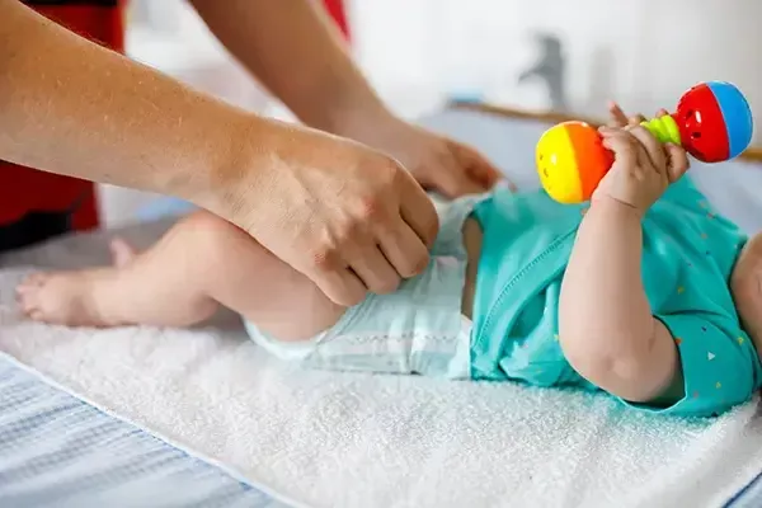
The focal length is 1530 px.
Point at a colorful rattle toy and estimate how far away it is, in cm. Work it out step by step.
Position in the image: (686, 127)
Edge pixels: (539, 170), (749, 109)
Size in the image = sqrt((749 - 539)**2 + (170 - 109)**2) = 219 px
True size ~ 13.5 cm
Distance = focal length * true size / size in the image = 1530 * 13.5 / 219 = 94.3 cm
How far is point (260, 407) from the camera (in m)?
1.008
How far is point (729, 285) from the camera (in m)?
1.071
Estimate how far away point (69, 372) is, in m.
1.040
